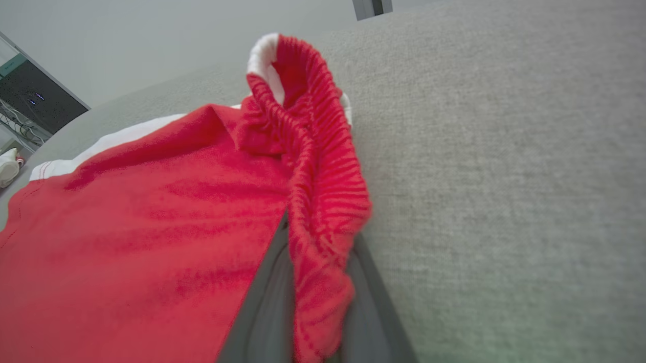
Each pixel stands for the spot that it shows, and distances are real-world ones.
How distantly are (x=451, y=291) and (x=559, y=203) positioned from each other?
4.5cm

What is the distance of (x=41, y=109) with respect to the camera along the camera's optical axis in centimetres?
132.2

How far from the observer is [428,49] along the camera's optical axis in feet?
0.503

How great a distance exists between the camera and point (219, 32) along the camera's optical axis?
0.557m

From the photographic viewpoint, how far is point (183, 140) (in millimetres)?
145

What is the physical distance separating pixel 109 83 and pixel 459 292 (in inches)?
40.39

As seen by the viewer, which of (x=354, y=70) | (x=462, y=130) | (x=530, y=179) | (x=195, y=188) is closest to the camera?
(x=530, y=179)

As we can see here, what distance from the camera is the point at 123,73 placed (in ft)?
2.293

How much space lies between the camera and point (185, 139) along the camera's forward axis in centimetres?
14.5

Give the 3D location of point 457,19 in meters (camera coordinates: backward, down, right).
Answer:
(-0.168, -0.112, 0.093)

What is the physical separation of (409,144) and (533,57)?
0.079 m

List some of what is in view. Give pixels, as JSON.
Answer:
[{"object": "ribbed red waistband", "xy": [321, 201]}]

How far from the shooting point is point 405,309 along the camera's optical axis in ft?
0.248

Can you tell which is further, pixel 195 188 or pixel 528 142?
pixel 195 188

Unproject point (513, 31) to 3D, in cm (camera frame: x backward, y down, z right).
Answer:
(-13.8, -8.5, 10.8)

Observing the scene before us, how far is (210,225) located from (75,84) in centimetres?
105.2

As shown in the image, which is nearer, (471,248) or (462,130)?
(471,248)

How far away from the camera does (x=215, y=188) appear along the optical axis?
0.122 m
